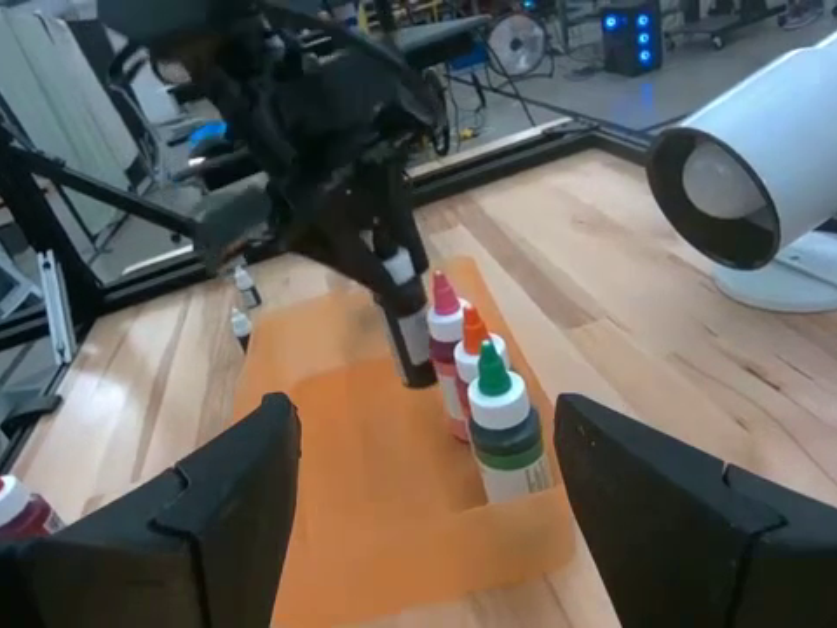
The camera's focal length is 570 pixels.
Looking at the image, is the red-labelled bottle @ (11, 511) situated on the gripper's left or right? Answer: left
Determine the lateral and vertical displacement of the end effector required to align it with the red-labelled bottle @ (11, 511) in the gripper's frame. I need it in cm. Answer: 21.3 centimeters left / 15.4 centimeters down
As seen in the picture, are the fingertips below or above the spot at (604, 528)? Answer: above
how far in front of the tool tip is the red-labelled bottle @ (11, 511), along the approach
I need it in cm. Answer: around 15.8 centimeters
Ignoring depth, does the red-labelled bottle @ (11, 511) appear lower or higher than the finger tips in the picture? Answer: lower
